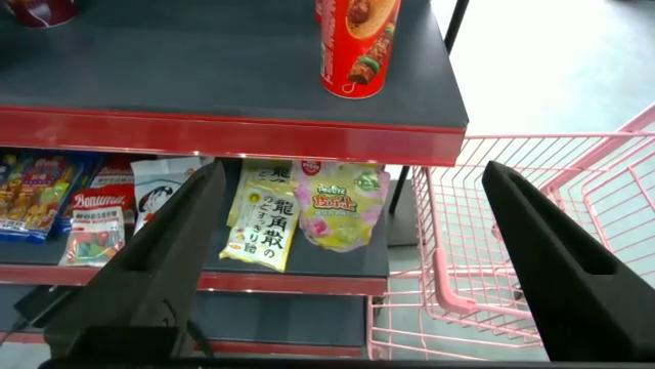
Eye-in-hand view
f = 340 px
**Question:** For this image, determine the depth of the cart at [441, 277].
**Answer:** 0.45 m

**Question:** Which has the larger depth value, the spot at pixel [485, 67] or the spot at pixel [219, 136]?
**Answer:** the spot at pixel [485, 67]

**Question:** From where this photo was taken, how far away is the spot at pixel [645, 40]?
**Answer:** 2.35 m

